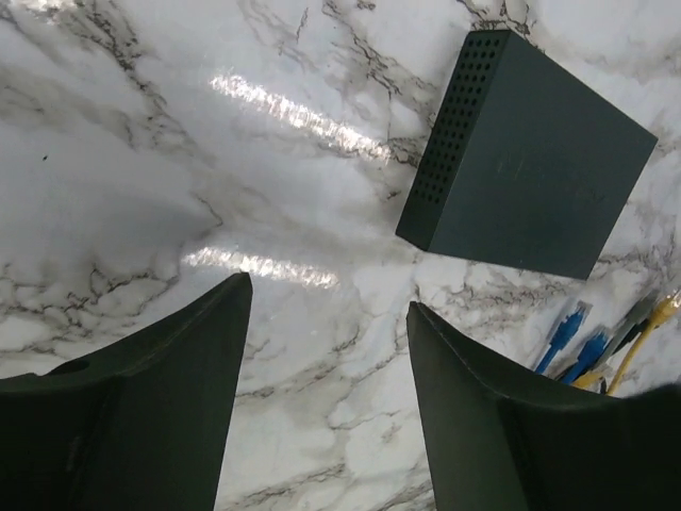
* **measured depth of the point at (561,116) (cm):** 20
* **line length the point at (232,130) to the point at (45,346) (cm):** 10
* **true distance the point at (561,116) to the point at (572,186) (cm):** 5
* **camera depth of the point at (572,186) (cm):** 23
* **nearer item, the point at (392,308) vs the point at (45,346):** point at (45,346)
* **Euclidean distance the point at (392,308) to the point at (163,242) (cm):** 13
